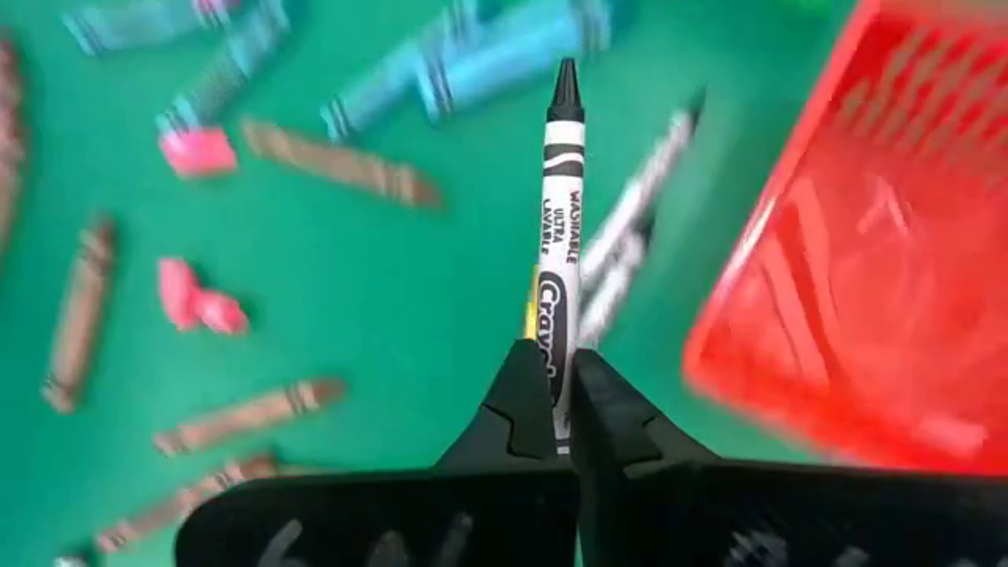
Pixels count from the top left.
In a Ken Burns effect going from the brown crayon @ [85, 296] to the white-and-black crayon @ [564, 115], does the view drift left or right?
Right.
Scanning sideways across the image, starting from which edge, left or right, would the brown crayon @ [85, 296] turn up sooner?
Left.
Sorting objects by depth in ascending order, with depth measured from the camera, which comes first, the white-and-black crayon @ [564, 115] or the brown crayon @ [85, 296]?
The white-and-black crayon.
If a sensor reports each object's distance from the lens in meters, which reading would be lower, the white-and-black crayon @ [564, 115] or the brown crayon @ [85, 296]?
The white-and-black crayon.
